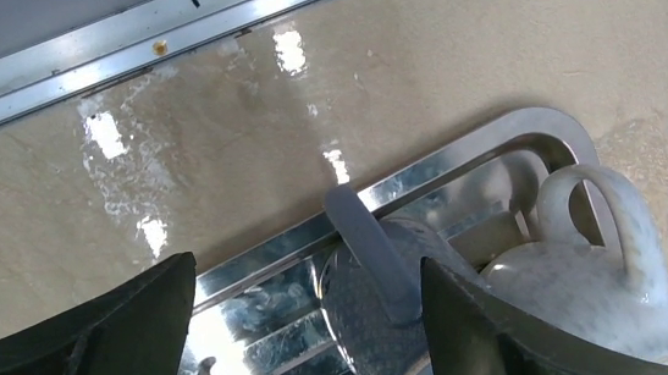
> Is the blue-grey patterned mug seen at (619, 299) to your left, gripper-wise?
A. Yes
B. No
B
